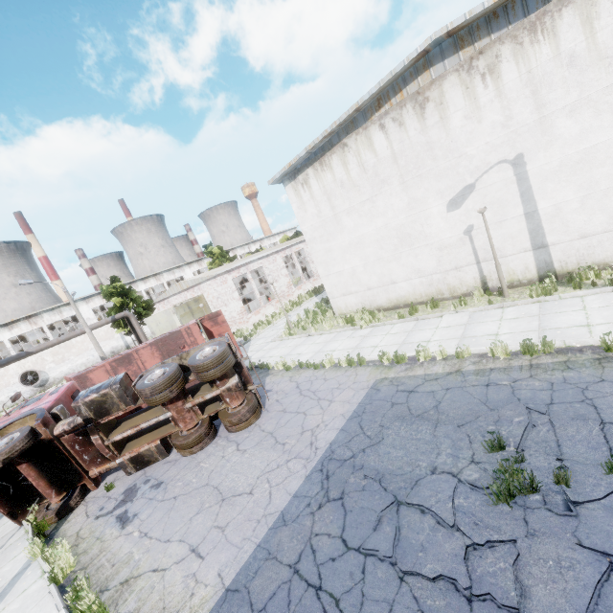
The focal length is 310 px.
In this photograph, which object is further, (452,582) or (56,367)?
(56,367)

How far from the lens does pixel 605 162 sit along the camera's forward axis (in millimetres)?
9023

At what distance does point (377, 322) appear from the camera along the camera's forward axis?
13688mm

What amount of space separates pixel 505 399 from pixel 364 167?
10451mm

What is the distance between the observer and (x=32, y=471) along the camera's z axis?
8750 mm

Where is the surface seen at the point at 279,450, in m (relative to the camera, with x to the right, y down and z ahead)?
(-0.70, 3.68, 7.83)

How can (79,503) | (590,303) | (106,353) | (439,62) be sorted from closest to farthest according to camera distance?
(590,303) → (79,503) → (439,62) → (106,353)

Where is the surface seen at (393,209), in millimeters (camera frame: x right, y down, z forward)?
(3690, -4138, 13047)

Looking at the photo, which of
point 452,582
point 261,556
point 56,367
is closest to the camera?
point 452,582

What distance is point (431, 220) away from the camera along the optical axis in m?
12.4

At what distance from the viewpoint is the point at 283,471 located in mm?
7004

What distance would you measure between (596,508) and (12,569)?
1218 centimetres

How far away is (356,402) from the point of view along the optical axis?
8.50 meters

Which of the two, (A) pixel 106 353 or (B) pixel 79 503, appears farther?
(A) pixel 106 353

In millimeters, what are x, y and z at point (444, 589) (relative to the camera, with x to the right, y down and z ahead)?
(1709, 3495, 3785)

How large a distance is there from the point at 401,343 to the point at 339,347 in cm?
290

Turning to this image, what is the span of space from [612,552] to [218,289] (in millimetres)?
23795

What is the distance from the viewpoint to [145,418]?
9.65m

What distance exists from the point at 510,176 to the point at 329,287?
9099 mm

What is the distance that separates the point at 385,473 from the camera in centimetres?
579

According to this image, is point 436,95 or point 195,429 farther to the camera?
point 436,95

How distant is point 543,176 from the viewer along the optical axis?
9.92m

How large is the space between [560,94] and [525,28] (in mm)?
2159
